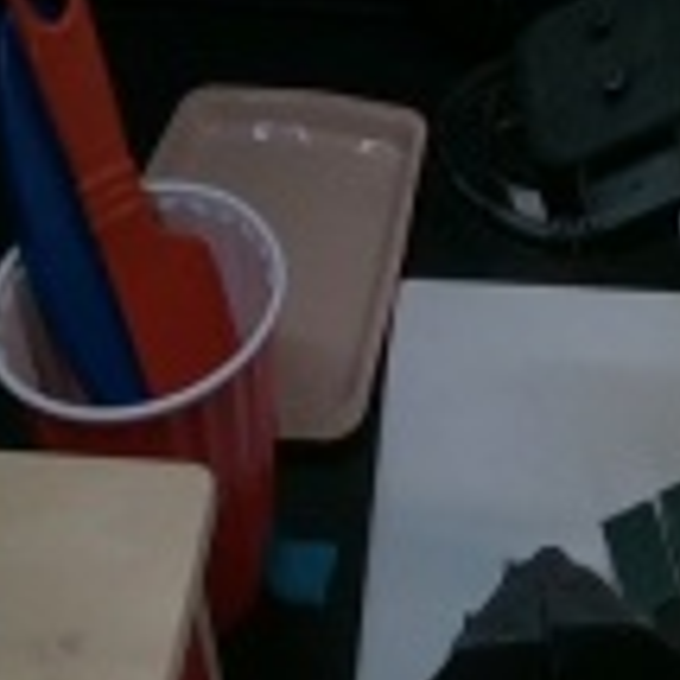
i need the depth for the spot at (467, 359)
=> 43.3cm.
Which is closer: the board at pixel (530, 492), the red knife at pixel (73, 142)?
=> The red knife.
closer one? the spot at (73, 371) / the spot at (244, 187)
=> The spot at (73, 371).
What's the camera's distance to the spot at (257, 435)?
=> 31.6cm.
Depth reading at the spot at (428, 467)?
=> 39.5cm.
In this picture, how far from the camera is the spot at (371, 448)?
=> 40.5cm.
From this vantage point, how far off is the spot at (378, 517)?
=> 38.0cm.
